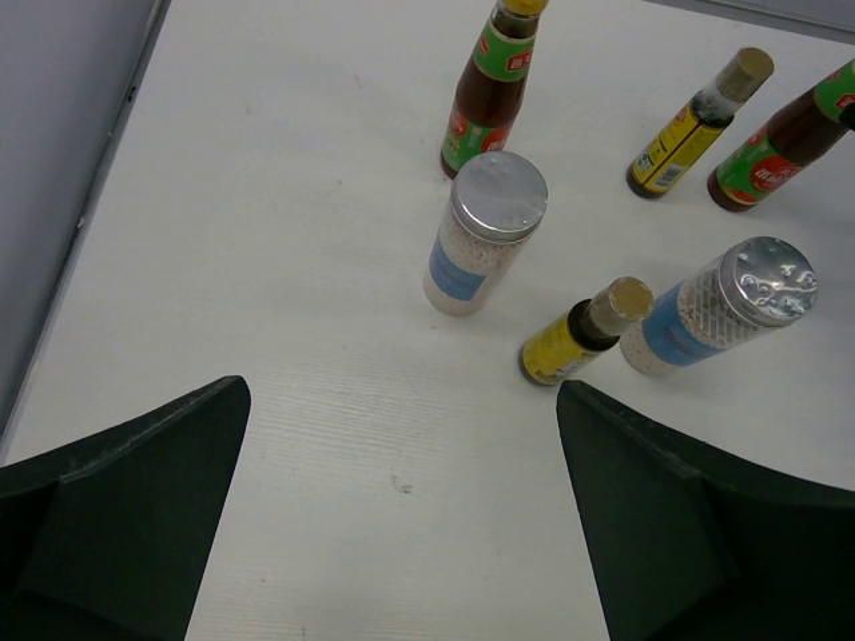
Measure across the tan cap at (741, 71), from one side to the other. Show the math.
True size ≈ 2.7 cm
Opposite edges: (731, 61), (759, 88)
Size in the image = sqrt((759 - 731)^2 + (88 - 61)^2) = 39 px
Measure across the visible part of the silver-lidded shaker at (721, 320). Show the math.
True size ≈ 5.6 cm
Opposite edges: (701, 270), (732, 348)
Size in the image = sqrt((732 - 701)^2 + (348 - 270)^2) = 84 px
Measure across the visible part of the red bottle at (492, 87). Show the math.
True size ≈ 4.6 cm
Opposite edges: (460, 79), (522, 95)
Size in the image = sqrt((522 - 460)^2 + (95 - 79)^2) = 64 px
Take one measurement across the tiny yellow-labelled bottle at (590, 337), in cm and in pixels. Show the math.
True size ≈ 3.3 cm
Opposite edges: (571, 311), (602, 353)
Size in the image = sqrt((602 - 571)^2 + (353 - 311)^2) = 52 px
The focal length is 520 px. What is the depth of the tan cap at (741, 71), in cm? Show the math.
Distance from the camera = focal length * true size / size in the image = 520 * 2.7 / 39 = 36.0 cm
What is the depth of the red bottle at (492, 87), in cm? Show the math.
Distance from the camera = focal length * true size / size in the image = 520 * 4.6 / 64 = 37.4 cm
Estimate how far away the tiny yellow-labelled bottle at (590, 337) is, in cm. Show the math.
Distance from the camera = focal length * true size / size in the image = 520 * 3.3 / 52 = 33.0 cm
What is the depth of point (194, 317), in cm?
40.8
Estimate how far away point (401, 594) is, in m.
0.367
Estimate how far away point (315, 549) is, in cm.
36.9
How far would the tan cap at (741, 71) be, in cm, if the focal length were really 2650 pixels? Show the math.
Distance from the camera = focal length * true size / size in the image = 2650 * 2.7 / 39 = 183.5 cm
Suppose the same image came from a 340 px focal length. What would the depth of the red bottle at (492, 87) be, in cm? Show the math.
Distance from the camera = focal length * true size / size in the image = 340 * 4.6 / 64 = 24.4 cm
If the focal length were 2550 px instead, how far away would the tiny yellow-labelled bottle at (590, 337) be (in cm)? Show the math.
Distance from the camera = focal length * true size / size in the image = 2550 * 3.3 / 52 = 161.8 cm
